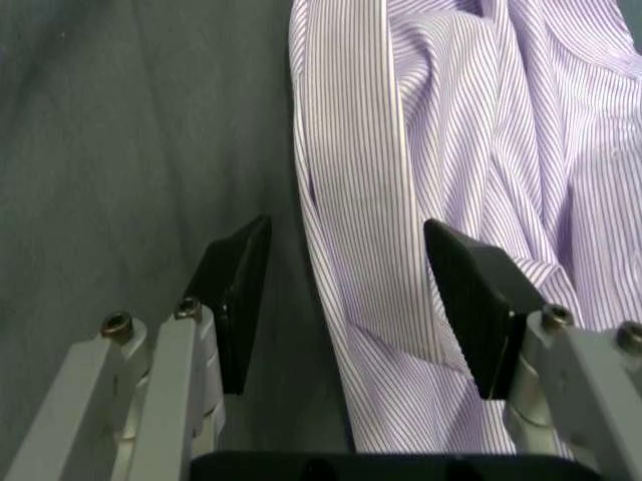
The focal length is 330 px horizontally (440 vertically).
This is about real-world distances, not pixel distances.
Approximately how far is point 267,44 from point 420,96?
8.2 cm

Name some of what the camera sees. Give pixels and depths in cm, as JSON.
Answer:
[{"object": "shirt", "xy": [401, 200], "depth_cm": 13.4}]

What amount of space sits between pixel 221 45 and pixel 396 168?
86 mm

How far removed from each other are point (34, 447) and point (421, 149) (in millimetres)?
168

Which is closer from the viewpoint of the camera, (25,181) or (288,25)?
(25,181)

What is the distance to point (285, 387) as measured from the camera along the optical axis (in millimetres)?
164

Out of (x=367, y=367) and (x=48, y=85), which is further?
(x=367, y=367)

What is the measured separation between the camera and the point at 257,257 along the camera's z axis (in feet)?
0.384

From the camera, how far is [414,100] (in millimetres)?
173

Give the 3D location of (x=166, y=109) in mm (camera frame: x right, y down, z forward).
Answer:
(-63, -42, 134)

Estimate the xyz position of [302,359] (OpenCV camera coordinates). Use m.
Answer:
(-0.008, 0.044, 0.168)

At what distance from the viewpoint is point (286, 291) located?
0.164m

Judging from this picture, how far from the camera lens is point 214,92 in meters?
0.142

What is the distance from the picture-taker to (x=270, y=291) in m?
0.160

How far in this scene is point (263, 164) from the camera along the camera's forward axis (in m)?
0.155

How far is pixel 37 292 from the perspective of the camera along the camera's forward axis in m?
0.118
